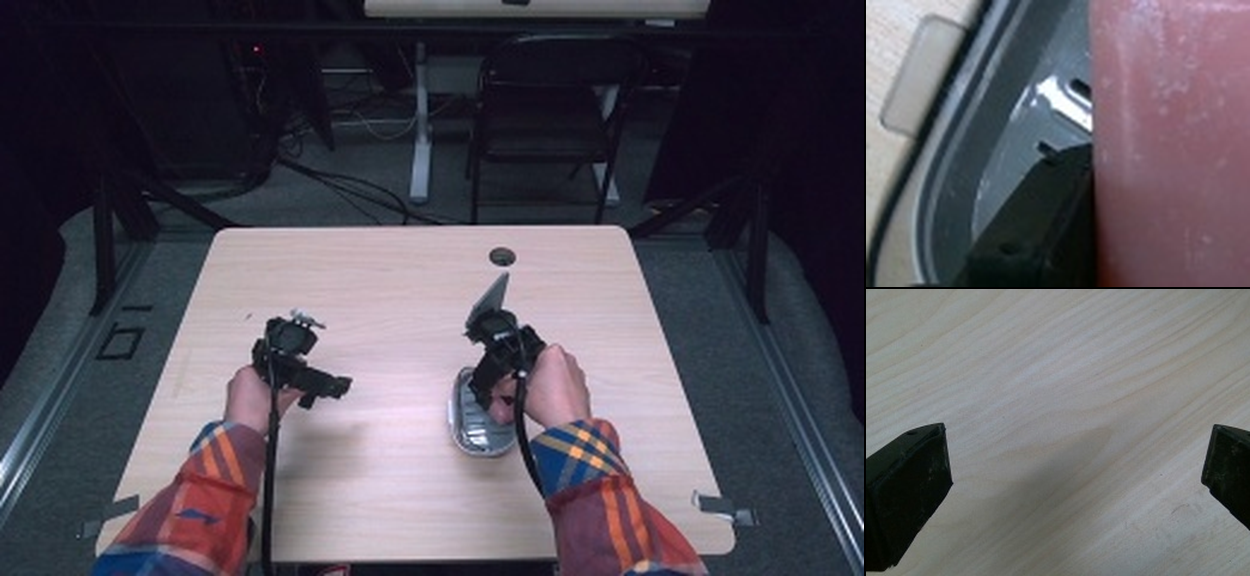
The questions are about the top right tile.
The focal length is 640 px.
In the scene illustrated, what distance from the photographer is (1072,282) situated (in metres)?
0.081

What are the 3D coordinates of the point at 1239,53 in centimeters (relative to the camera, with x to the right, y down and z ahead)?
(2.2, -1.1, 7.4)

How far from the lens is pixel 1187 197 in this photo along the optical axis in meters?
0.079

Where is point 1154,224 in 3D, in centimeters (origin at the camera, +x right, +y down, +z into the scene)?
(1.2, 1.0, 8.1)

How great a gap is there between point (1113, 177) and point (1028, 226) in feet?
0.041

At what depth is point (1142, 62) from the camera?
0.078m

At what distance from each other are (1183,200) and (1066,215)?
0.048 ft

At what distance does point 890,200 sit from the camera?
0.646 feet

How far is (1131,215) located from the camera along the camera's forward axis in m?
0.082

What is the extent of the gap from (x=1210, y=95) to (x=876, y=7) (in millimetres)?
128

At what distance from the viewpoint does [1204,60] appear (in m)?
0.076

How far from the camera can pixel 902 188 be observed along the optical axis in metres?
0.195

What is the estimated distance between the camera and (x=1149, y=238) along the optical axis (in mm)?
82

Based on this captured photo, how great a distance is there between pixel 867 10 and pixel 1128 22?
12.3cm

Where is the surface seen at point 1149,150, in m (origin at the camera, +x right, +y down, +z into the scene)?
(0.011, 0.001, 0.080)

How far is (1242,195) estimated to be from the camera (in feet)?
0.254
